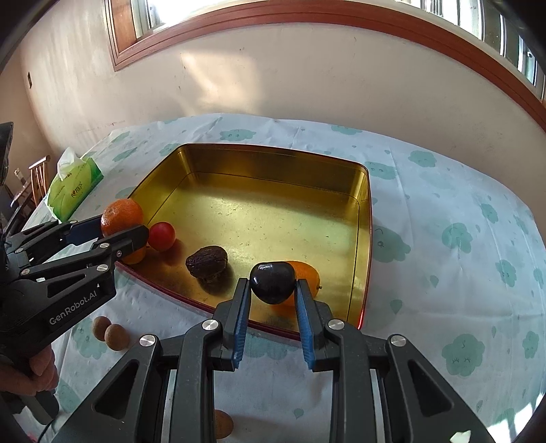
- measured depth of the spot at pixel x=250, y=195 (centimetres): 24.5
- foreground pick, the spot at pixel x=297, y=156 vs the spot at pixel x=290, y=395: spot at pixel x=290, y=395
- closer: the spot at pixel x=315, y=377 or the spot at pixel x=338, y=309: spot at pixel x=315, y=377
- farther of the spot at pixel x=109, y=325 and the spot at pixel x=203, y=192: spot at pixel x=203, y=192
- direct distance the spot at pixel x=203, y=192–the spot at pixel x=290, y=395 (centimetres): 24.0
